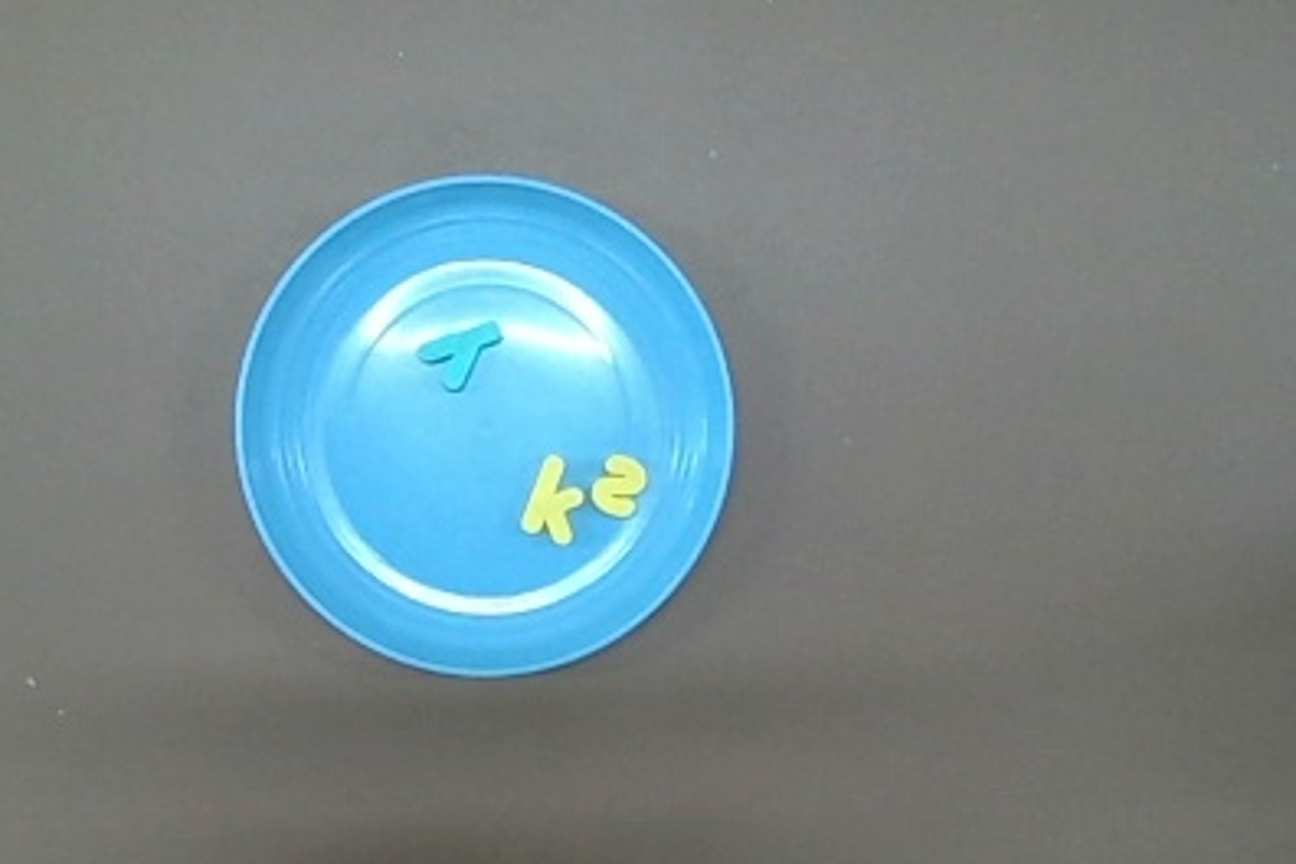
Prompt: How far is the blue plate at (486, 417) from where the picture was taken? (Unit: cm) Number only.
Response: 52.1

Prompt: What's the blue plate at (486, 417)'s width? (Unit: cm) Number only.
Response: 19.7

